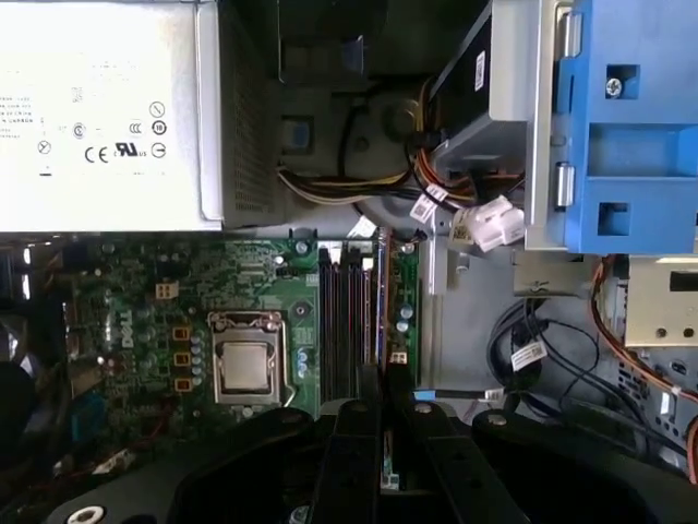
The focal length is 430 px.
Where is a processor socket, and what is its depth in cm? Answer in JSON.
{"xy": [248, 337], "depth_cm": 29.6}
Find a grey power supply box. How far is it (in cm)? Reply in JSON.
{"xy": [139, 122], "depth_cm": 14.6}
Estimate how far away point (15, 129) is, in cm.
14.6
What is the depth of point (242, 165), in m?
0.180
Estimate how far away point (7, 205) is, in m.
0.149
